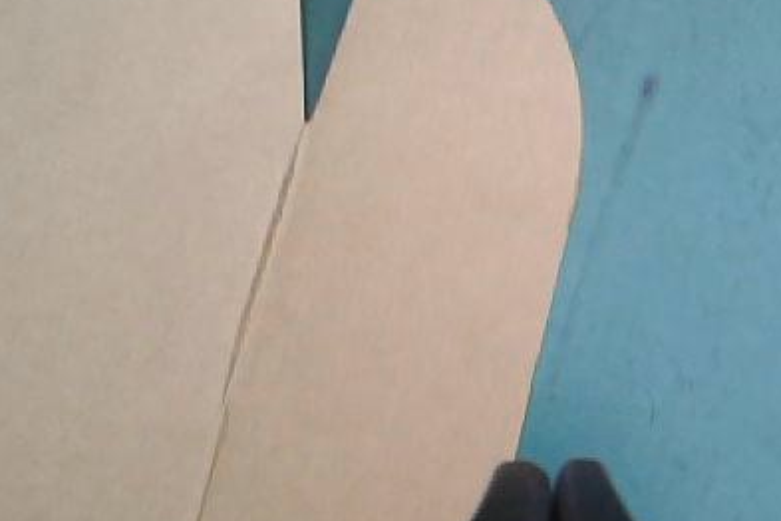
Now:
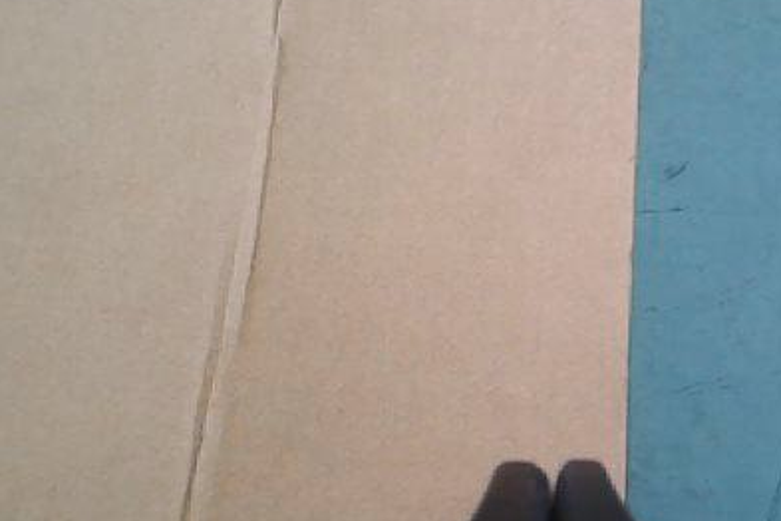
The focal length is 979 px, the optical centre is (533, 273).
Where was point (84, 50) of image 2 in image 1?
[66, 398]
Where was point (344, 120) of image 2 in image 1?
[266, 501]
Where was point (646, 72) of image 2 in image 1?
hidden
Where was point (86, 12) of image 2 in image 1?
[72, 362]
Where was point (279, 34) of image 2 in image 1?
[226, 413]
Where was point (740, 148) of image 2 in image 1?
out of view
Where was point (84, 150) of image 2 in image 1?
[55, 491]
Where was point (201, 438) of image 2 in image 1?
out of view
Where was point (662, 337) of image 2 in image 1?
out of view
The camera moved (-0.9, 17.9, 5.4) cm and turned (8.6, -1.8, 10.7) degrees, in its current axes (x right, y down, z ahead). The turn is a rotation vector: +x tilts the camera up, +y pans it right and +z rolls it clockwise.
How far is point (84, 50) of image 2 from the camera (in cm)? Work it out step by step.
Same point in image 1: (66, 398)
Lens distortion: small
Corrected for the turn = (66, 398) rotated by (-8.6, 1.8, -10.7) degrees = (132, 633)
Shift in y = 633 - 50 = 583 px
Pixels from centre = 633 - 273 = 360 px
Depth = (focal length * move down - pixels from centre * move ahead) / shift = (979 * 17.9 - 360 * 5.4) / 583 = (17524.1 - 1944) / 583 = 15580.1 / 583 = 26.7 cm
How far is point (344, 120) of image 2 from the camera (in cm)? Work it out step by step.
Same point in image 1: (266, 501)
Lens distortion: small
Corrected for the turn = (266, 501) rotated by (-8.6, 1.8, -10.7) degrees = (349, 705)
Shift in y = 705 - 120 = 585 px
Pixels from centre = 705 - 273 = 432 px
Depth = (focal length * move down - pixels from centre * move ahead) / shift = (979 * 17.9 - 432 * 5.4) / 585 = (17524.1 - 2332.8) / 585 = 15191.3 / 585 = 26.0 cm
